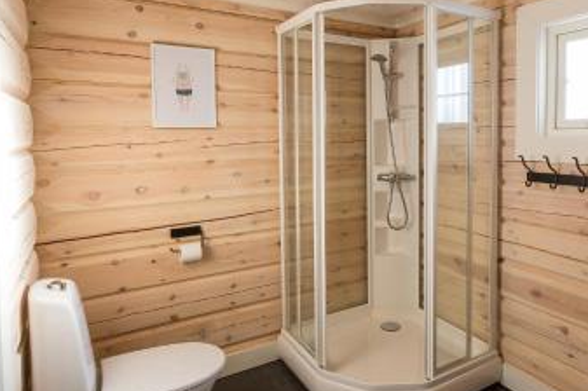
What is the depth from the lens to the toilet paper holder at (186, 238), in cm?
288.7
